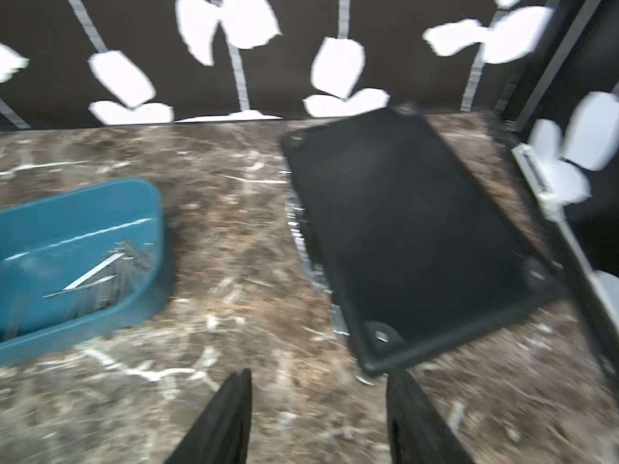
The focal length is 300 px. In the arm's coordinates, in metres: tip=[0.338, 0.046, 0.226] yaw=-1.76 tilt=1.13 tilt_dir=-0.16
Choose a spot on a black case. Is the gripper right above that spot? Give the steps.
Black case: pixel (408, 235)
Going straight down, the gripper lands at: (329, 433)
Gap right in the picture ≈ 0.086 m
Gap up in the picture ≈ 0.154 m
Picture right, in the arm's axes = (cos(yaw), sin(yaw)) = (cos(-1.76), sin(-1.76)) = (-0.188, -0.982)
Picture up, in the arm's axes = (-sin(yaw), cos(yaw)) = (0.982, -0.188)
Move = gap right * picture right + gap up * picture up = 0.086 * (-0.188, -0.982) + 0.154 * (0.982, -0.188) = (0.135, -0.113) m
Target = tip + move = (0.338, 0.046) + (0.135, -0.113) = (0.473, -0.067) m
Distance to move = sqrt(0.135^2 + (-0.113)^2) = 0.176 m
Lined up (within 0.02 m)? 0.176 >= 0.02, so no
